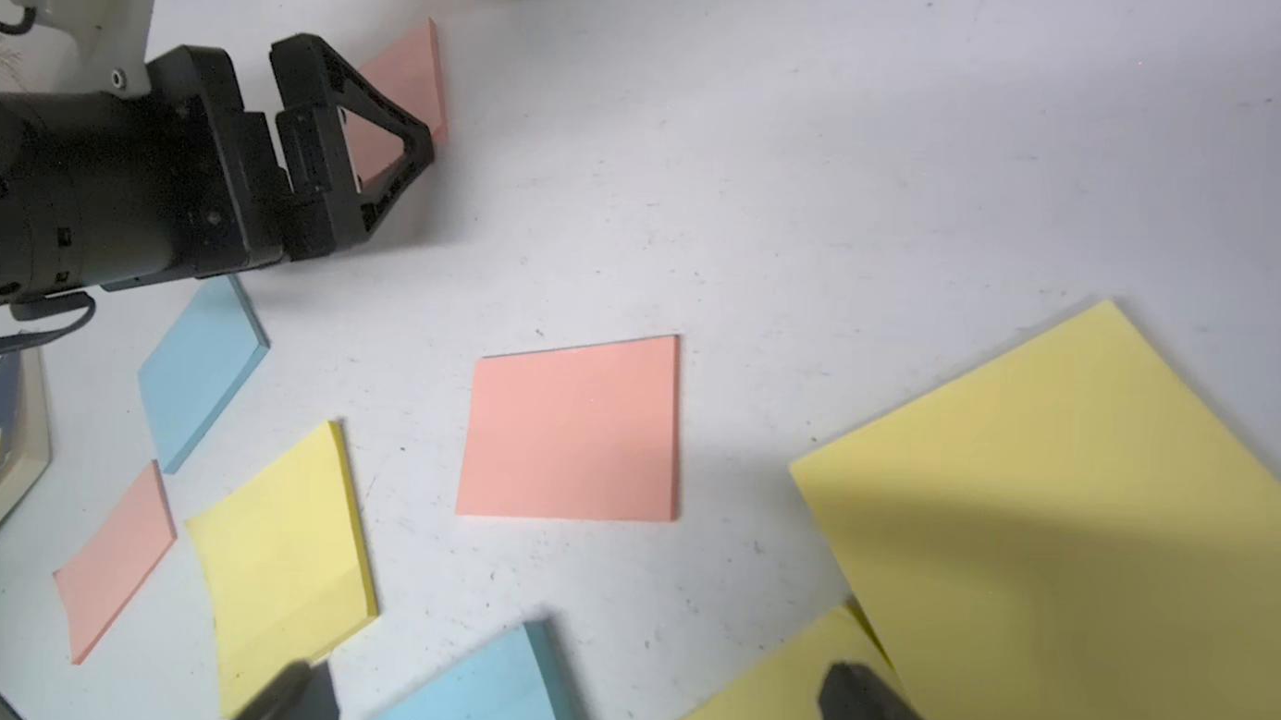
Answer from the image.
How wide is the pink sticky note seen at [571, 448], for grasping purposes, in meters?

0.051 m.

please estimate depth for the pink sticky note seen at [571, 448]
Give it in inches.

7.7 in.

